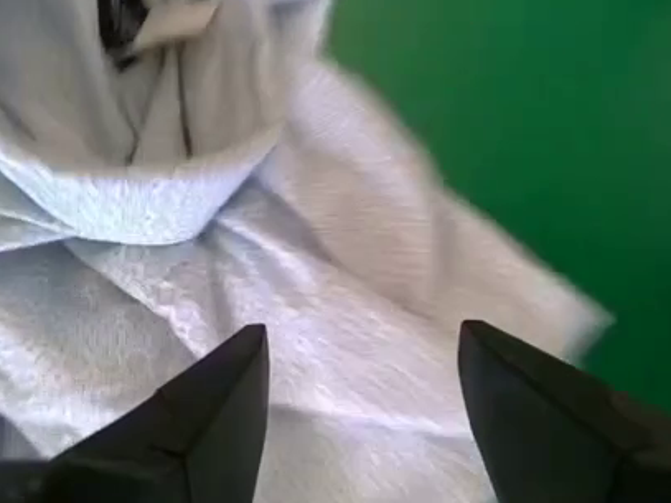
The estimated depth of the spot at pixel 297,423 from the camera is 251 millimeters.
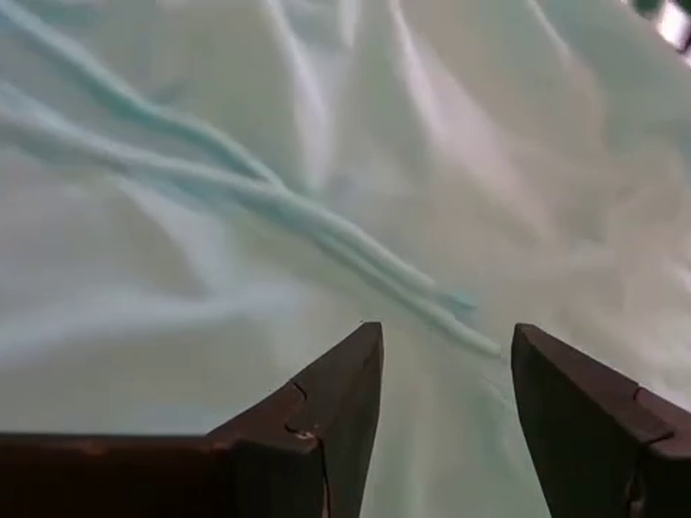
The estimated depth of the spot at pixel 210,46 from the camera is 204 millimeters.
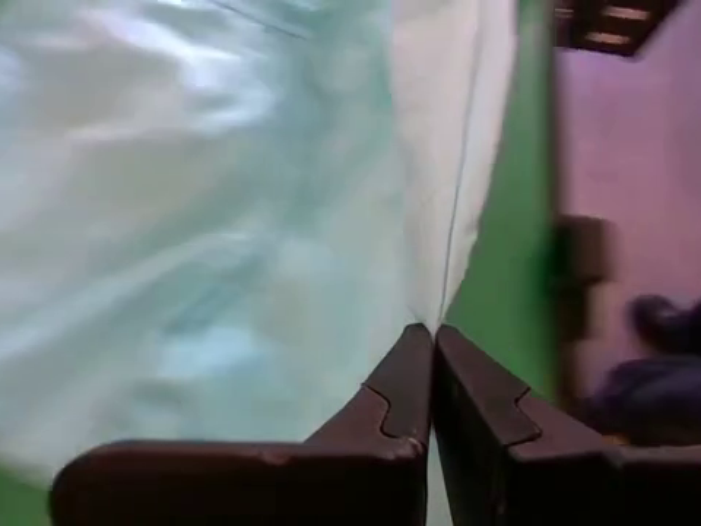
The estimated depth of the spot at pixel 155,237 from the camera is 347 millimeters.
